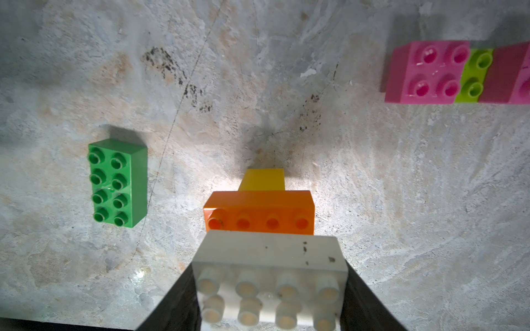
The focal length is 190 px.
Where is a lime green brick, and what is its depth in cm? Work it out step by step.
Pixel: (116, 159)
Edge pixels: (117, 140), (117, 225)
Size in pixels = 225 - 140 = 85 px
Actual size: about 6.5 cm
Depth = focal length * actual size / size in pixels = 190 * 6.5 / 85 = 14.5 cm
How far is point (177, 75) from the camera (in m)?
0.138
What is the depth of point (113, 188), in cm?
14.3
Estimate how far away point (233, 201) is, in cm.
11.1
